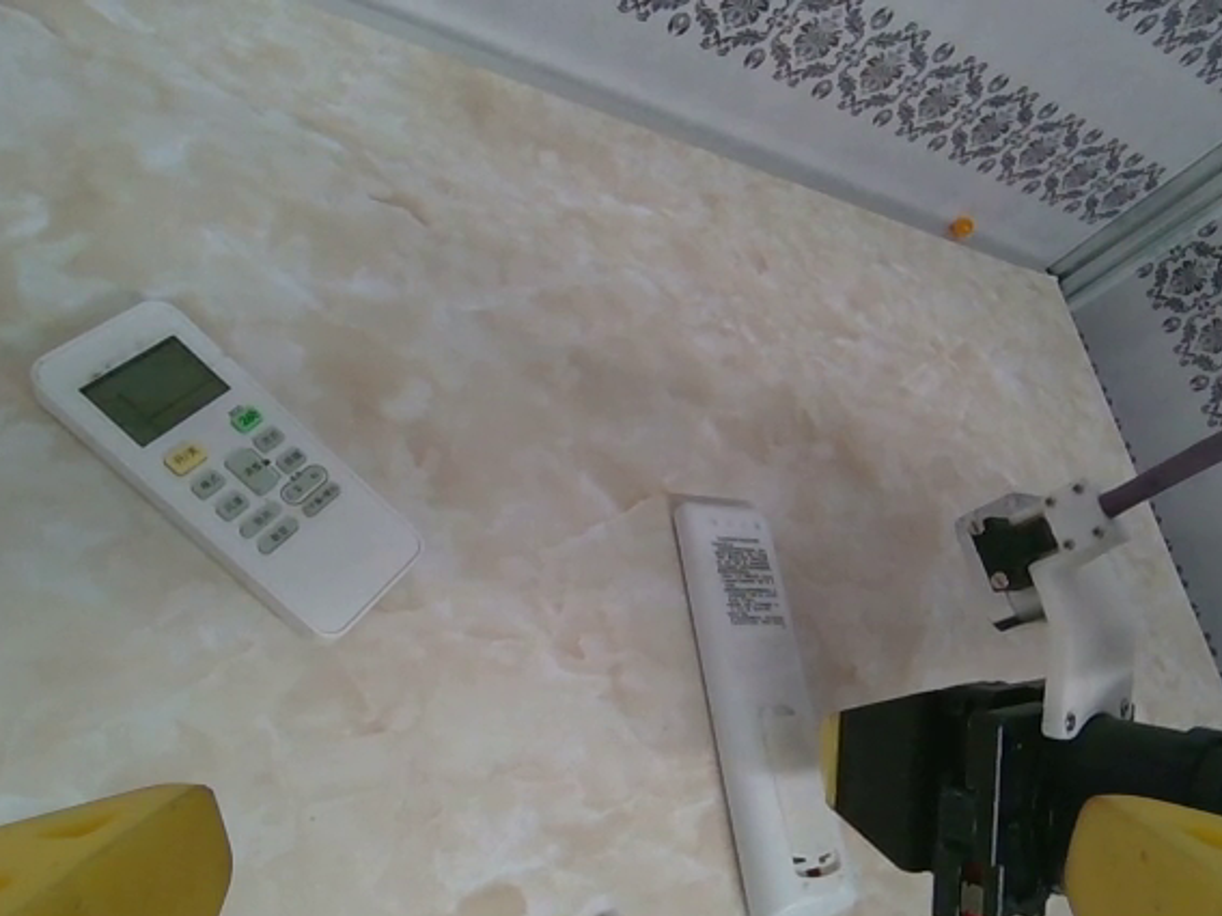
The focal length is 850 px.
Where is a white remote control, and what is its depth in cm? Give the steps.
Position in the image: (145, 389)
Endpoints: (85, 335), (376, 599)
Apparent span = sqrt((376 - 85)^2 + (599 - 335)^2) = 393 px
Physical span: about 13.0 cm
Depth = focal length * physical span / apparent span = 850 * 13.0 / 393 = 28.1 cm
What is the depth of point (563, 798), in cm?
31.9
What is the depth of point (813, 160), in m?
0.626
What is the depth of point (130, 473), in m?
0.272
